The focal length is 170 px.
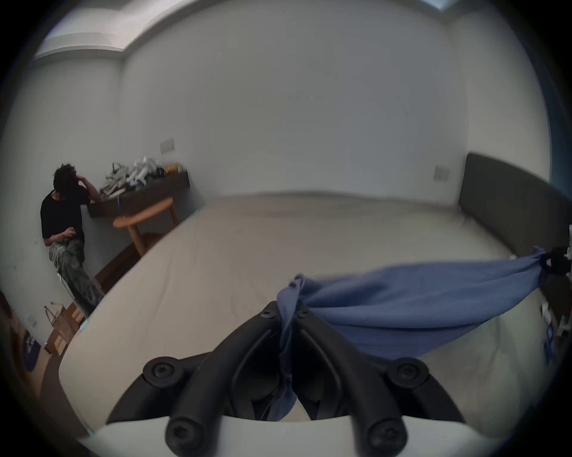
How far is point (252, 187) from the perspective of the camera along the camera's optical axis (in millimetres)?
1186

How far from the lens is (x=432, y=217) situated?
0.77 meters

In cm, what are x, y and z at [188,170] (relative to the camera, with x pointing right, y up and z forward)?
(-80.0, 47.9, 118.0)

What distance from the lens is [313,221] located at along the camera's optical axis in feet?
2.58

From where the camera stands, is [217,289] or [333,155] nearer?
[217,289]

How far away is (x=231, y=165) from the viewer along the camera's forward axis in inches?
44.19

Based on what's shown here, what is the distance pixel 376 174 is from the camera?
1007 millimetres

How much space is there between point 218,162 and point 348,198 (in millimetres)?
956

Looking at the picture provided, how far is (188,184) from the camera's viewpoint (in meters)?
1.22

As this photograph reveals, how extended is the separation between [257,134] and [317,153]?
0.41 meters

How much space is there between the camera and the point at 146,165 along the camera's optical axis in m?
0.85

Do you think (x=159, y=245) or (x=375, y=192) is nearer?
(x=159, y=245)

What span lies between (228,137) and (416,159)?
4.364 feet

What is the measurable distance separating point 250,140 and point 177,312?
105.7cm

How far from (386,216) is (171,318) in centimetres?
101.5

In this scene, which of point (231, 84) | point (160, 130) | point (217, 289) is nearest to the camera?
point (217, 289)

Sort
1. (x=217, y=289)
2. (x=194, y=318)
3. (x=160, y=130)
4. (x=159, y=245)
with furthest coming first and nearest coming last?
(x=160, y=130) > (x=159, y=245) > (x=217, y=289) > (x=194, y=318)

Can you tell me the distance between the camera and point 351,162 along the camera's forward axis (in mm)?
1003

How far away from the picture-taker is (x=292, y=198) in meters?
1.08

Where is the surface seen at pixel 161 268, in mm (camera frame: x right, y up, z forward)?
(-474, -150, 516)

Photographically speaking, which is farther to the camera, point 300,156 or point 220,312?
point 300,156

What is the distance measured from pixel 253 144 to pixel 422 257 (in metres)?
1.13

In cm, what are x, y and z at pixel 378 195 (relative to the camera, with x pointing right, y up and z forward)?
(65.2, 24.3, 107.4)
